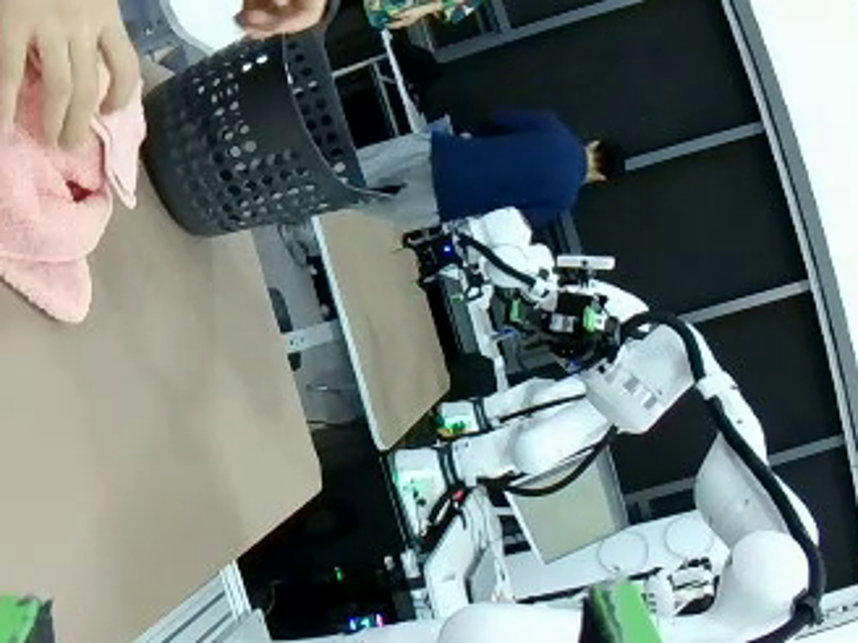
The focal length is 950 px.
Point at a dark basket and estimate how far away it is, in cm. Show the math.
Location: (249, 137)
Opposite edges: (220, 54), (277, 223)
Apparent span = √((277 − 220)² + (223 − 54)²) = 178 px
Real span ≈ 20.2 cm
Depth = focal length × real span / apparent span = 950 × 20.2 / 178 = 107.8 cm
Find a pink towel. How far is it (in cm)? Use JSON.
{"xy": [3, 202], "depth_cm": 62.7}
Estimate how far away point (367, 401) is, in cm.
216.9
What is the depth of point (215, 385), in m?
1.058
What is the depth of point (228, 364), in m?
1.107
